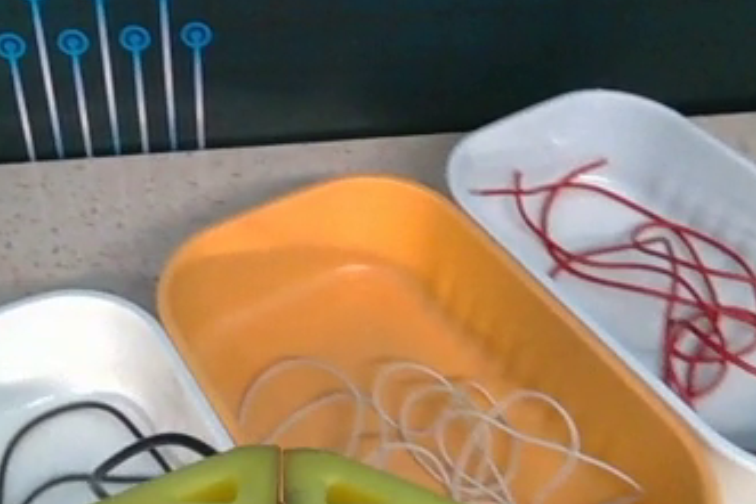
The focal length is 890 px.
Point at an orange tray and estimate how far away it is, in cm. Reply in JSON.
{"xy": [352, 274], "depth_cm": 50.0}
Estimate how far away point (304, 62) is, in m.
0.561
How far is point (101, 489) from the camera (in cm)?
40.3
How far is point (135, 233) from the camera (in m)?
0.531
